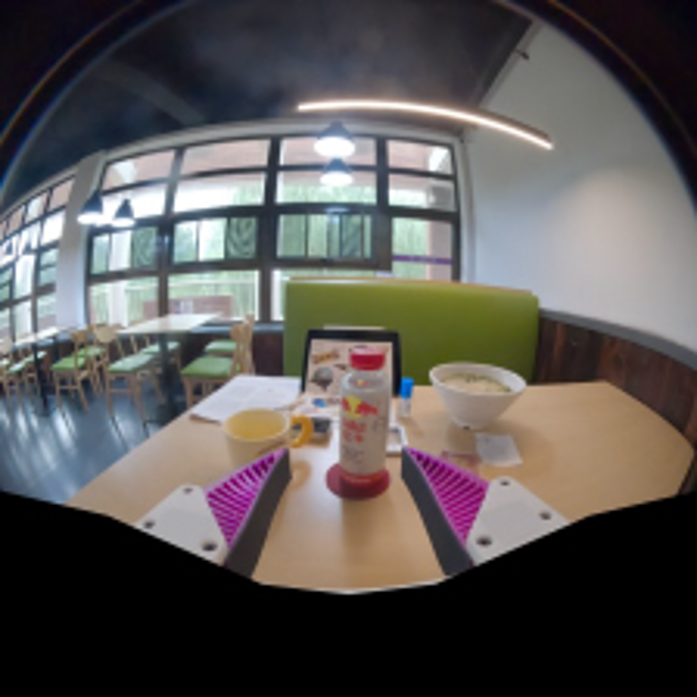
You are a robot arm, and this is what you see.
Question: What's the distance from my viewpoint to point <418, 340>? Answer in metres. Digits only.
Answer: 1.22

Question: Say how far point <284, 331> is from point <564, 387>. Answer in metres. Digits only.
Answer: 1.18

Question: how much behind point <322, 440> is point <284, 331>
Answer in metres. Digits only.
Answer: 0.81

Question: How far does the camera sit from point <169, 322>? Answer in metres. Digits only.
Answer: 1.91

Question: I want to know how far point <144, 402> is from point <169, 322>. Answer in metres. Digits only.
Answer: 0.89

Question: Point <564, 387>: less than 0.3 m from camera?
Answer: No.

